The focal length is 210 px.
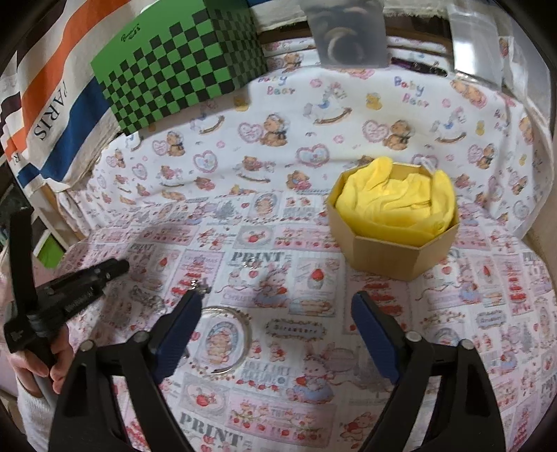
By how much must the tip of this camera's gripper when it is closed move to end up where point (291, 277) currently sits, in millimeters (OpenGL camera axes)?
(11, 0, -48)

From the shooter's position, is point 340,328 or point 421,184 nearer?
point 340,328

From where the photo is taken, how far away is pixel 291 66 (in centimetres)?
22.4

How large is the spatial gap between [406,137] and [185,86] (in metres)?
0.227

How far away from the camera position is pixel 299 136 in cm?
20.3

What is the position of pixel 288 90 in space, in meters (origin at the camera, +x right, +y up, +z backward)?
(0.011, 0.136, -0.168)

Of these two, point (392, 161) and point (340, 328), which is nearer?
point (340, 328)

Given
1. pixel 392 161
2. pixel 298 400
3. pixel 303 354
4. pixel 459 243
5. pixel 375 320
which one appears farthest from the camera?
pixel 392 161

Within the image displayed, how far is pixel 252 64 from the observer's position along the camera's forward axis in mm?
183

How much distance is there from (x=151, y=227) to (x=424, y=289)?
0.345 metres

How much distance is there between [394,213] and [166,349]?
19.9 centimetres

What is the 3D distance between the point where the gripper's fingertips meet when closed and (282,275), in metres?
0.052

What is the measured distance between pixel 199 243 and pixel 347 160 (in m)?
0.190

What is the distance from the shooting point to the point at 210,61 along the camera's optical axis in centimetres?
13.3

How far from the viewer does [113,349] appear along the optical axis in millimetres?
55

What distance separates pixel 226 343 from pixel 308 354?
6.4 centimetres

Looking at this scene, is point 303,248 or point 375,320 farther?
point 303,248

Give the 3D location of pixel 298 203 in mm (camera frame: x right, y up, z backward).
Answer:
(24, 36, -241)

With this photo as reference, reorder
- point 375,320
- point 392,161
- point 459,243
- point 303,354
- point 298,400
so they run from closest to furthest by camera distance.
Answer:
point 375,320, point 298,400, point 303,354, point 459,243, point 392,161

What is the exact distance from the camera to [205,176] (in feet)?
0.870

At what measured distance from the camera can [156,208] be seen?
32.1cm

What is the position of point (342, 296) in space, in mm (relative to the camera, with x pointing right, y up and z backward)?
(51, -48, -156)

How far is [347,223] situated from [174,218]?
0.765 ft

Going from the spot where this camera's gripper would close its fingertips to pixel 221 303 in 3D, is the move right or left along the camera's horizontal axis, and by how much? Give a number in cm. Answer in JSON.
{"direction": "left", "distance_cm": 5.0}

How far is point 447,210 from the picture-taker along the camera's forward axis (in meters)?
0.133

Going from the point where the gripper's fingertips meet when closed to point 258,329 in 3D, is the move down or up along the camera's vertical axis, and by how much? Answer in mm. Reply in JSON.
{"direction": "down", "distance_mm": 36}

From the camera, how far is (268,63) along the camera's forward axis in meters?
0.226
